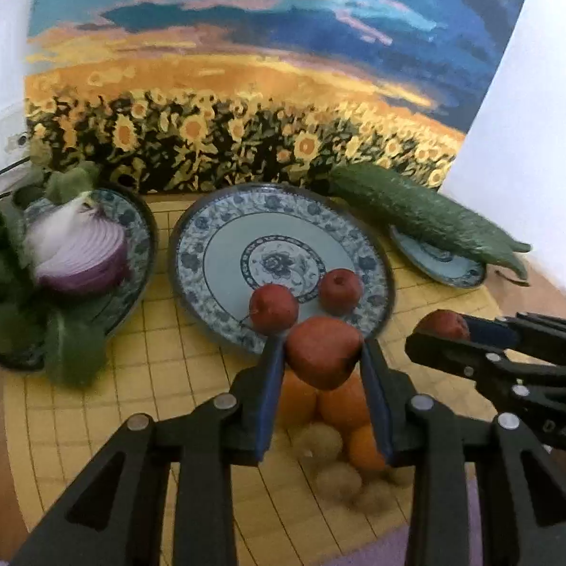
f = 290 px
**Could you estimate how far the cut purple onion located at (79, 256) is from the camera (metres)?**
0.119 m

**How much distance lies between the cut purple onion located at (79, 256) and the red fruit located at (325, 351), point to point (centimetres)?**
13.8 cm

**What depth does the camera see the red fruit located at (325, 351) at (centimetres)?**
11.0 cm

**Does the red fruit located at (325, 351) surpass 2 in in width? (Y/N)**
N

